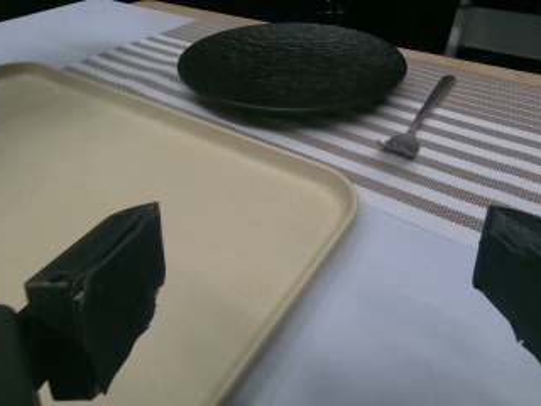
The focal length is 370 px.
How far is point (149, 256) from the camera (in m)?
0.081
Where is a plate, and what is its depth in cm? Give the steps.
Position in the image: (291, 65)
Endpoints: (178, 68), (406, 68)
Span in the image = 406 - 178 = 228 px
Actual span: about 20.3 cm
Distance from the camera = focal length * actual span / span in the image = 370 * 20.3 / 228 = 32.9 cm
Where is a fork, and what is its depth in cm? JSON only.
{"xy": [421, 115], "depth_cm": 30.0}
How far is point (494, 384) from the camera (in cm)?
14.5
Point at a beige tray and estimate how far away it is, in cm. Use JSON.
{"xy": [51, 170], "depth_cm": 24.9}
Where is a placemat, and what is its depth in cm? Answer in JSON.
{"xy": [472, 153], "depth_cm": 26.6}
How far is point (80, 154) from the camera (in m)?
0.262
